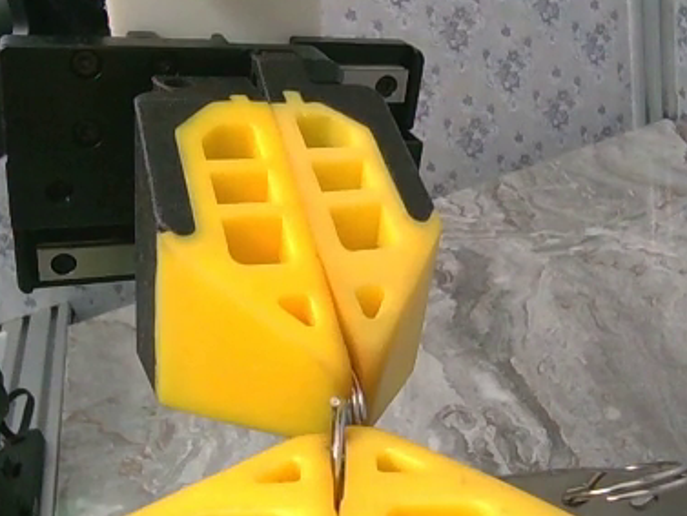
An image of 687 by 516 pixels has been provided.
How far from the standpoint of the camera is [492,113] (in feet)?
2.705

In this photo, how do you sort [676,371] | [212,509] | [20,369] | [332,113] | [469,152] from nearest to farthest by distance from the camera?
[212,509] < [332,113] < [676,371] < [20,369] < [469,152]

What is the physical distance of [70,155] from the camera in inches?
6.07

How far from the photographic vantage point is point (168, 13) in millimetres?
154

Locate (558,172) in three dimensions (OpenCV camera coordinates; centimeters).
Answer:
(23.3, -9.3, 77.1)

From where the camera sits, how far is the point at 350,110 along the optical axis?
14.5 cm

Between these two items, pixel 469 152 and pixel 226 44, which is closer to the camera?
pixel 226 44

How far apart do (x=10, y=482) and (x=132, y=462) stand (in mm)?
81

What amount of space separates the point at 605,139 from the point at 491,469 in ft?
1.646

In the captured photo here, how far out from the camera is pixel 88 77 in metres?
0.146

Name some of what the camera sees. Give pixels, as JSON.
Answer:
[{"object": "keyring", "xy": [347, 412]}]

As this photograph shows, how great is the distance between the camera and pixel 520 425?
1.557 ft

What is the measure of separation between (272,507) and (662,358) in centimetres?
48.3

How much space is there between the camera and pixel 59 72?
14.3cm

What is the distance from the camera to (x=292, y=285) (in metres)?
0.112

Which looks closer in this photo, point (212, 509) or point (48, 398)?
point (212, 509)

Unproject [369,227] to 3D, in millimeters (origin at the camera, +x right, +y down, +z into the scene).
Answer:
(5, -6, 128)

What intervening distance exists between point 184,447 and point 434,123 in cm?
46.0
